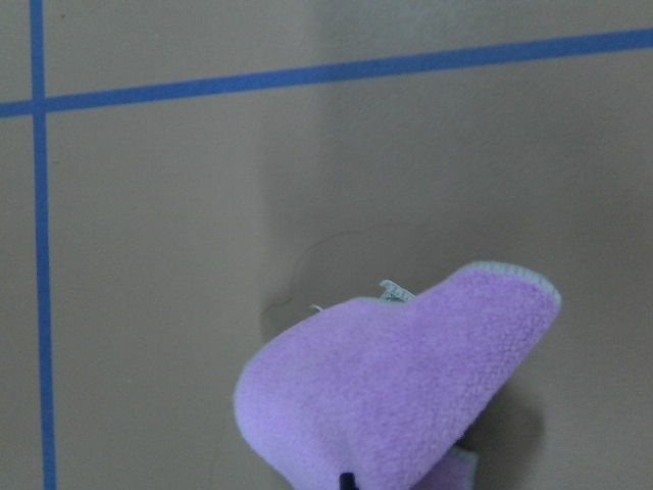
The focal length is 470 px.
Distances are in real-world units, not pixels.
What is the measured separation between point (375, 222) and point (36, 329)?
246 mm

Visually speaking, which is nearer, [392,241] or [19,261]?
[392,241]

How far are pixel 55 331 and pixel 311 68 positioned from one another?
247 millimetres

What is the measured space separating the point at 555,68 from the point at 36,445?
41.5 cm

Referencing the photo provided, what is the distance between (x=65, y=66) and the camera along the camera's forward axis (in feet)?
1.05

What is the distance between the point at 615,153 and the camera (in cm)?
26.5

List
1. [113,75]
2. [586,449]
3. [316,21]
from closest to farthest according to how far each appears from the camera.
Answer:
[586,449] → [316,21] → [113,75]

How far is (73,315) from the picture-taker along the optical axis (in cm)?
32.2

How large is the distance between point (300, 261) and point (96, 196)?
0.15 m

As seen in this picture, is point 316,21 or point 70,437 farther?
point 70,437

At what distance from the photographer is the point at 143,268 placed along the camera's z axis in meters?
0.31

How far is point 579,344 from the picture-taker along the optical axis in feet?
0.87

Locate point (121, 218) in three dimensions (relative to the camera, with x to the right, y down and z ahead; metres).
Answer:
(-0.137, -0.016, 0.314)

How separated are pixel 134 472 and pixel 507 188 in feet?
0.98

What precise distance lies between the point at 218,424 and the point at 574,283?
23.2cm

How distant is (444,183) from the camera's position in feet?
0.91

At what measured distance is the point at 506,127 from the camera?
0.901ft

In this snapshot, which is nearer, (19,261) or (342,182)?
(342,182)

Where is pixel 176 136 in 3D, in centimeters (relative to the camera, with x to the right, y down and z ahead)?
(-9.9, -7.0, 30.7)

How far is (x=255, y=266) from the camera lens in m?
0.30

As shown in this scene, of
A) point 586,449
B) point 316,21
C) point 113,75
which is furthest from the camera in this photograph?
point 113,75

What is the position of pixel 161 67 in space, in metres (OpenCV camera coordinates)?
(-0.109, -0.115, 0.308)

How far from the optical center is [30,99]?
0.33 metres
